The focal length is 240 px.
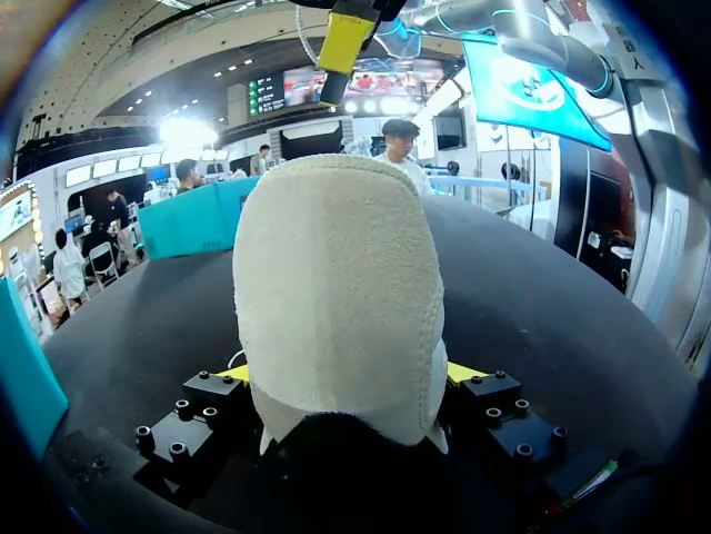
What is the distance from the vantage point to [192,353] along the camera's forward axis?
0.161 meters

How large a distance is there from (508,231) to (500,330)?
0.347 meters

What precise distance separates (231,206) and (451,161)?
4.738m

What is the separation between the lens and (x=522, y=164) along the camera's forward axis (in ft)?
8.660

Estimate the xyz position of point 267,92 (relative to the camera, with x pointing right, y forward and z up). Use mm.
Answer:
(-2404, 4814, 5008)

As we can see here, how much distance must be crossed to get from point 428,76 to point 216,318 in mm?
7161

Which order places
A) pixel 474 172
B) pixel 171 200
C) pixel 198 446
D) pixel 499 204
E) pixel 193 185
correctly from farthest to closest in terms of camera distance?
pixel 474 172 > pixel 499 204 > pixel 193 185 > pixel 171 200 > pixel 198 446

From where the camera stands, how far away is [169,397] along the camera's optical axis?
114mm

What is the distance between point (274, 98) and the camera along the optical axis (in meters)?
4.934

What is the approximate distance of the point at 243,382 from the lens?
0.076 meters

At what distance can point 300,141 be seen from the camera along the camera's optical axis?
5726mm

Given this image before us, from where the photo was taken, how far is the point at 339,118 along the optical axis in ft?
18.325

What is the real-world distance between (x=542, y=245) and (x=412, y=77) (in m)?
6.918

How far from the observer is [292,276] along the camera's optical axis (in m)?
0.056

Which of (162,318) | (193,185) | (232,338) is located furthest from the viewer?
(193,185)

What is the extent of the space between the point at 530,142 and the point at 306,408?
388.3cm

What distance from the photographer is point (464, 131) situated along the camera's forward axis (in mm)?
4133

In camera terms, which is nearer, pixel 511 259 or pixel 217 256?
pixel 511 259

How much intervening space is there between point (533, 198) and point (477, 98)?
95.3 centimetres

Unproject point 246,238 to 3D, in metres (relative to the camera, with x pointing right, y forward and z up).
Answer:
(-0.029, 0.059, 0.009)

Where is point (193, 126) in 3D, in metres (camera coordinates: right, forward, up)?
(-4.327, 4.342, 3.967)

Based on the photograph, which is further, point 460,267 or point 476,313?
point 460,267

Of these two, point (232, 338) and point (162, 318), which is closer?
point (232, 338)
